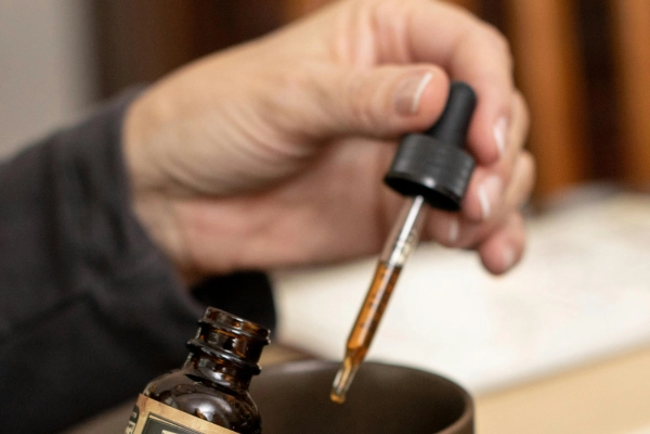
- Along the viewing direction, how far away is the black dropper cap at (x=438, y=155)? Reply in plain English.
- Approximately 11.2 in.
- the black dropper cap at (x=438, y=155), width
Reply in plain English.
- About 0.8 in across.
